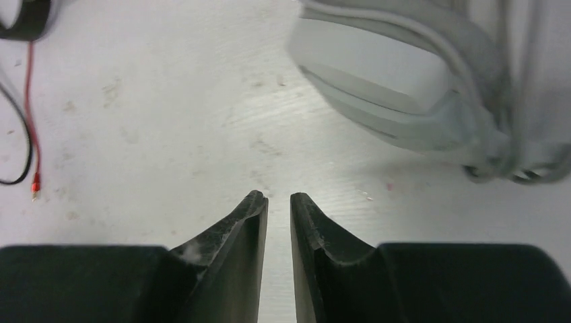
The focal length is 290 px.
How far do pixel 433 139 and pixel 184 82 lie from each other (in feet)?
0.72

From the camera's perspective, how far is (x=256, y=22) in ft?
0.77

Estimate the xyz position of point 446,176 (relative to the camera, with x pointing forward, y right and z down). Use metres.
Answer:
(0.206, 0.115, 0.011)

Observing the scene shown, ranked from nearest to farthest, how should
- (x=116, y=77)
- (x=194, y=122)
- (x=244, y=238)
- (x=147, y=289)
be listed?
(x=147, y=289)
(x=244, y=238)
(x=194, y=122)
(x=116, y=77)

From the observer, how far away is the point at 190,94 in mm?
268

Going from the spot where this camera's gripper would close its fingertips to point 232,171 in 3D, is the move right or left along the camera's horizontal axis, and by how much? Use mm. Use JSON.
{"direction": "left", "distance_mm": 43}

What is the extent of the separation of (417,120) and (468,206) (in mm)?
114

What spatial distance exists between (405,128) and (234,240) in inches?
3.74

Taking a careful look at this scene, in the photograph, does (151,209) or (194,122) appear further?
(151,209)

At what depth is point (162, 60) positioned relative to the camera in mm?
273

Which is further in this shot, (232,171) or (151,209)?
(151,209)

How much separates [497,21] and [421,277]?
0.705ft

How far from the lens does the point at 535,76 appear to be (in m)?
0.18

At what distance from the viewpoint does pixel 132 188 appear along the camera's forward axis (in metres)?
0.32

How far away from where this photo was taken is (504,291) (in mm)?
30

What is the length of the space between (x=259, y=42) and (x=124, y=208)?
23.7 cm

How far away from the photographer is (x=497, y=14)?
0.18 meters

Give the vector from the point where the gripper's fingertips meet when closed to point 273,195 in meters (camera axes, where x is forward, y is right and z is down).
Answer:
(0.107, -0.006, 0.012)

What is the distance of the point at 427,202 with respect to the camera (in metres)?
0.21

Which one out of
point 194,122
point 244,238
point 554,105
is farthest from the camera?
point 194,122

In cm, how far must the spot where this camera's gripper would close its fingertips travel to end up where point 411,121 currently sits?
7.3

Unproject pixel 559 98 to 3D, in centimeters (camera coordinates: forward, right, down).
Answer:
(17.6, 16.8, -3.8)

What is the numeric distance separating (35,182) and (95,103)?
0.16 metres

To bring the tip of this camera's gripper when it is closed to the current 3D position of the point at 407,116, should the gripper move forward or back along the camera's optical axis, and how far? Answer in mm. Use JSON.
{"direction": "back", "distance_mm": 18}

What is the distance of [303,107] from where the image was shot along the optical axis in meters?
0.23

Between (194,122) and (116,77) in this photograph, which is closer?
(194,122)

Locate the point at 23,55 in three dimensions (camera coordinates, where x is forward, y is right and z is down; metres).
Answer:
(0.340, -0.306, -0.124)
